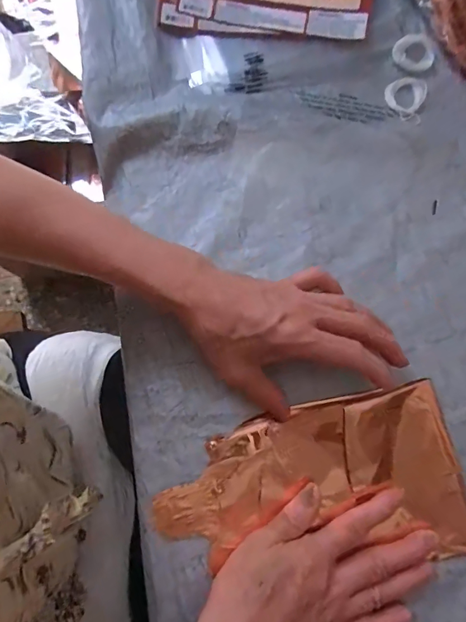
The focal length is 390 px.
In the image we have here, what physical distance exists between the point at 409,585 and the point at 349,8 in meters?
0.53

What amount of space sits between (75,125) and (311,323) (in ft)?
0.99

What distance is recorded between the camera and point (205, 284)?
0.928 ft

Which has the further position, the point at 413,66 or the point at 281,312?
the point at 413,66

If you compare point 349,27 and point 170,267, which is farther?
point 349,27

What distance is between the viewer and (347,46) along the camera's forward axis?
0.40 m

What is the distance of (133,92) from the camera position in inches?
14.92

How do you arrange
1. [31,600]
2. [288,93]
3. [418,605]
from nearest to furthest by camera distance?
[31,600], [418,605], [288,93]

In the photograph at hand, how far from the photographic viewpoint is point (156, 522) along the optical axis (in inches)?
12.36

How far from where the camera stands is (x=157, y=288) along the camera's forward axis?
27.2 cm

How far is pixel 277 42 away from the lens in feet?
1.31

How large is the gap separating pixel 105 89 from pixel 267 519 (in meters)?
0.41

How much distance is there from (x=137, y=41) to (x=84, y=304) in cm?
79.7

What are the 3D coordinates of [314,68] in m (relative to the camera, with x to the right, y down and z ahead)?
(0.081, -0.242, 0.389)

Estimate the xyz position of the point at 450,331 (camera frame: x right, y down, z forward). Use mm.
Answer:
(193, 19, 346)

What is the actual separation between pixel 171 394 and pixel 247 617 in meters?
0.16

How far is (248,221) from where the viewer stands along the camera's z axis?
0.36 meters

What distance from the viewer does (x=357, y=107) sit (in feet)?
1.24

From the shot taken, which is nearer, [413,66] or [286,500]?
[286,500]

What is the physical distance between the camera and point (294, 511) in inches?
11.78

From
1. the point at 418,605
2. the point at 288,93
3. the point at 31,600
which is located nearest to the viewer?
the point at 31,600

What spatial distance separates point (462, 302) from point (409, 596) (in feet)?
0.80

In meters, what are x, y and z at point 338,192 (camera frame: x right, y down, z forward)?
(0.100, -0.111, 0.367)
